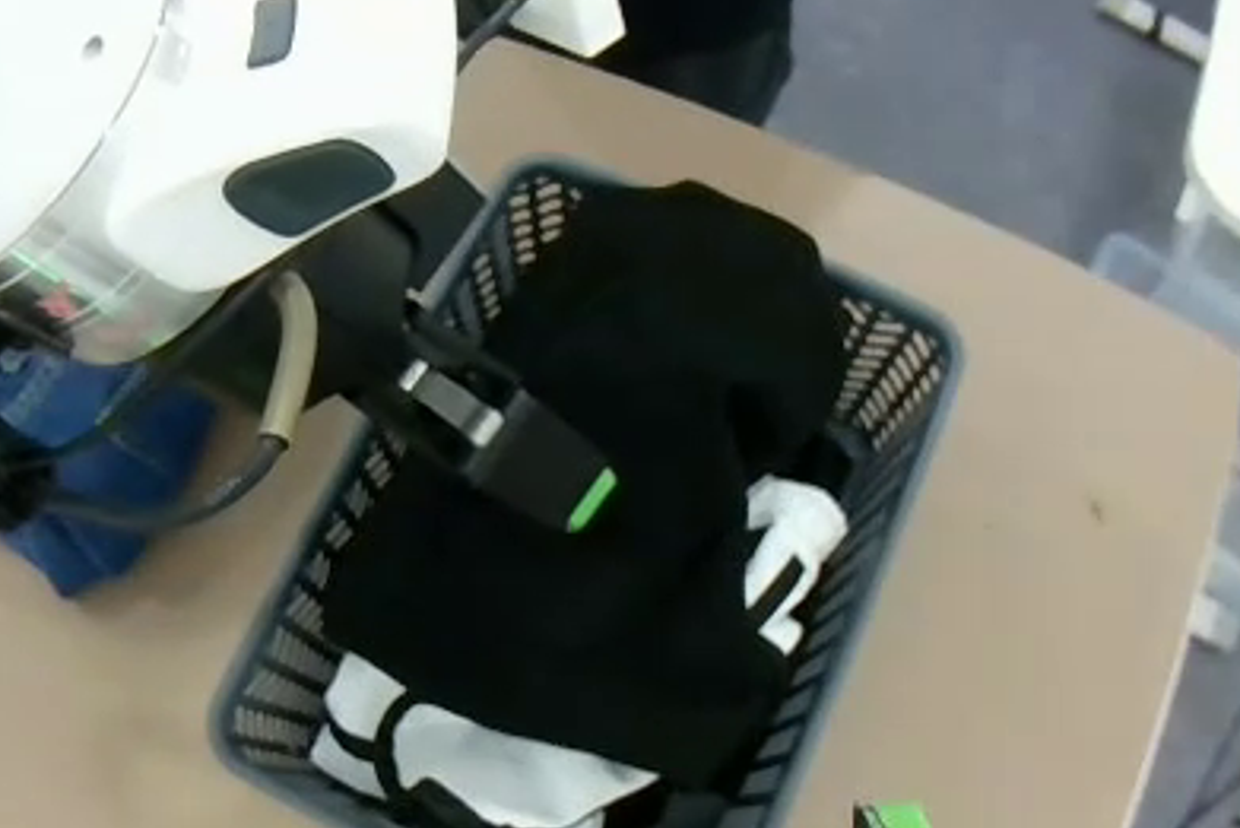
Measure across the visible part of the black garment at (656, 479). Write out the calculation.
Physical span ≈ 22.2 cm
Edge pixels: (495, 724), (813, 242)
Span in the image = √((813 − 495)² + (724 − 242)²) = 577 px
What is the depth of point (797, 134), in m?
1.650
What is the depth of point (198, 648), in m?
0.574
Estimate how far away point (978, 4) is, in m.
1.720
